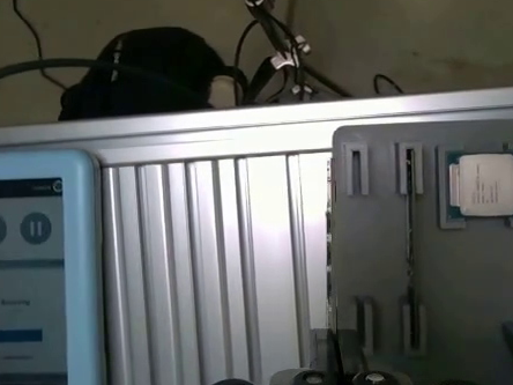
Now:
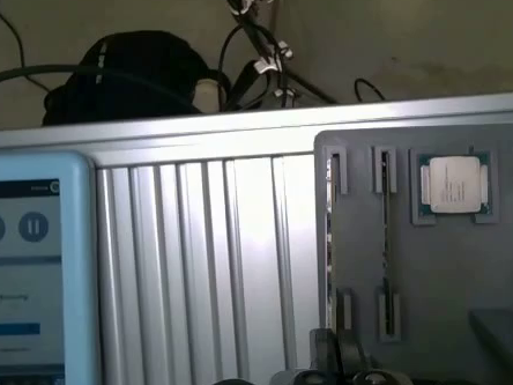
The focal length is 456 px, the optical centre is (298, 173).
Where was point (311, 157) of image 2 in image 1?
[329, 155]
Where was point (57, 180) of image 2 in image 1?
[60, 179]
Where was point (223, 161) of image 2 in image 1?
[235, 159]
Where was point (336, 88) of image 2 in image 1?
[355, 84]
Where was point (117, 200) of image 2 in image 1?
[123, 200]
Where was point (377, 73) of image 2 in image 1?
[397, 68]
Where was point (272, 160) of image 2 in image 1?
[287, 157]
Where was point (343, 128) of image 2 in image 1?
[365, 124]
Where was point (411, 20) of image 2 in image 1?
[433, 13]
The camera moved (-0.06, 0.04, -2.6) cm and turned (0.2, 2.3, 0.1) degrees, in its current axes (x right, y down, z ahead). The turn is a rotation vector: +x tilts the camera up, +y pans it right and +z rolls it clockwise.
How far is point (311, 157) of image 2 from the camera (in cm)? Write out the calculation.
Match in image 1: (329, 155)
Lens distortion: small
Without the rotation = (329, 155) rotated by (-0.2, -2.3, -0.1) degrees = (311, 157)
Shift in x = 311 - 311 = 0 px, too small to triangulate
Estimated depth ≈ 36.6 cm
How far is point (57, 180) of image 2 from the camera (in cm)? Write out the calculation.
Match in image 1: (60, 179)
Lens distortion: small
Without the rotation = (60, 179) rotated by (-0.2, -2.3, -0.1) degrees = (36, 181)
Shift in x = 36 - 57 = -21 px
Pixels from centre = 36 - 298 = -262 px
Depth = (focal length × move right - pixels from centre × move ahead) / shift = (456 × (-0.06) - (-262) × (-2.6)) / (-21) = (-27.36 - 681.2) / (-21) = -708.56 / (-21) = 33.7 cm
